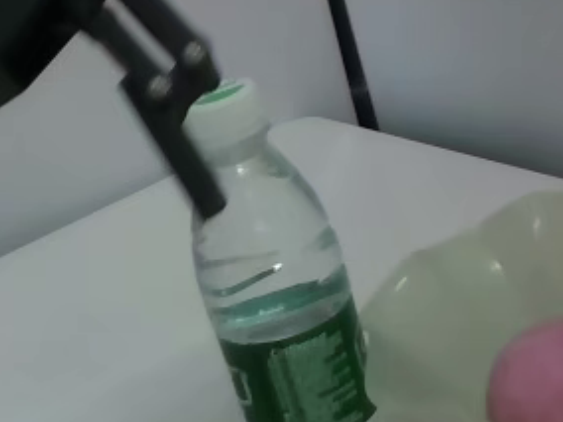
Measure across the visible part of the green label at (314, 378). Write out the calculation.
Real size ≈ 5.3 cm
Edge pixels: (241, 402), (363, 363)
Size in pixels = √((363 - 241)² + (402 - 363)²) = 128 px
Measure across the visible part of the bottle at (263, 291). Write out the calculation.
Real size ≈ 5.7 cm
Edge pixels: (206, 309), (343, 267)
Size in pixels = √((343 - 206)² + (309 - 267)²) = 143 px
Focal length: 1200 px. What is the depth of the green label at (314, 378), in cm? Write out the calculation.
Depth = focal length × real size / size in pixels = 1200 × 5.3 / 128 = 49.7 cm
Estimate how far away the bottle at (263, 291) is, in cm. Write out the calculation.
Depth = focal length × real size / size in pixels = 1200 × 5.7 / 143 = 47.8 cm
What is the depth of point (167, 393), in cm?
63.7
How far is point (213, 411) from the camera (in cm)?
60.6
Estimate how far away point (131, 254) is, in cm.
82.0
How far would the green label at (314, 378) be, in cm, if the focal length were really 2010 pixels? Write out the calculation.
Depth = focal length × real size / size in pixels = 2010 × 5.3 / 128 = 83.2 cm
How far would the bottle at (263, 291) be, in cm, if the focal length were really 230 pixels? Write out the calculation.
Depth = focal length × real size / size in pixels = 230 × 5.7 / 143 = 9.2 cm
